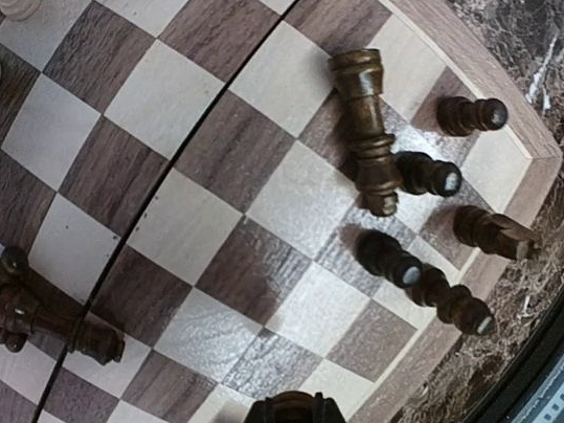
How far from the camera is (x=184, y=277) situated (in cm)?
11.9

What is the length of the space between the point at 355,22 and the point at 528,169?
0.10 meters

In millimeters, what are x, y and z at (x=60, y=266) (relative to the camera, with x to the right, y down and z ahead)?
(-79, 19, 110)

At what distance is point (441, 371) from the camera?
0.588ft

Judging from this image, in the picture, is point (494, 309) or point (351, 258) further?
point (494, 309)

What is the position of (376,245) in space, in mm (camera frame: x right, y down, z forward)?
(33, 12, 122)

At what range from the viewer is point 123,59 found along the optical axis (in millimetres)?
103

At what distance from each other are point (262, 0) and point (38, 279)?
126 millimetres

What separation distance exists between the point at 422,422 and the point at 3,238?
23.9 centimetres

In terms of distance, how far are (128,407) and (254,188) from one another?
10.3 cm

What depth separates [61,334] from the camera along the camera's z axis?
0.338 feet

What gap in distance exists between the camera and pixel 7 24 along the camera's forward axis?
0.09 meters

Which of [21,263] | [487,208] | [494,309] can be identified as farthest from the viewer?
[494,309]

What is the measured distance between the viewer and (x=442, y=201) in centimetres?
13.2

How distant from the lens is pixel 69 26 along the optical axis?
0.10 meters

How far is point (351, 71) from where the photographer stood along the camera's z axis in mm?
102

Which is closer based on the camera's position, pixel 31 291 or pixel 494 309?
pixel 31 291

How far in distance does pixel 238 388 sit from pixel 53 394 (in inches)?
3.16

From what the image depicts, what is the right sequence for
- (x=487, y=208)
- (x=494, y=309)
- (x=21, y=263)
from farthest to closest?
1. (x=494, y=309)
2. (x=487, y=208)
3. (x=21, y=263)

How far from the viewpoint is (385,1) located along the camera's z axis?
114mm

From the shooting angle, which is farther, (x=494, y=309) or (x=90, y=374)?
(x=494, y=309)

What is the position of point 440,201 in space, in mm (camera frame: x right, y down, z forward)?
(62, -4, 132)
